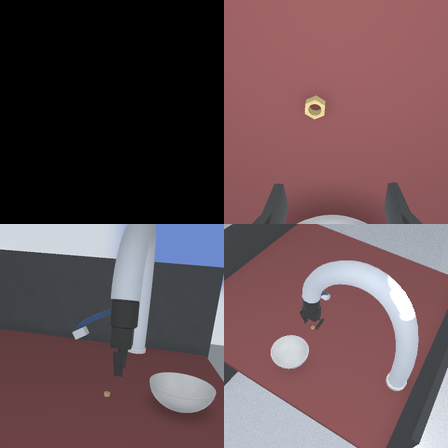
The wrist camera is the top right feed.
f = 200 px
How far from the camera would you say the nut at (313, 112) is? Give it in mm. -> Maybe 172mm.
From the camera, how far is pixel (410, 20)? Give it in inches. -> The camera is 5.5in from pixel (410, 20).
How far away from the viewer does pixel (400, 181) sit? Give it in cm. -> It's about 22.1cm away.
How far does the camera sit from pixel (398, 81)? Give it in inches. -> It's 6.4in away.
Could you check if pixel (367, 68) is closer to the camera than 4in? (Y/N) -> N.
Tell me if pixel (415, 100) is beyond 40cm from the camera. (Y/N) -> N.
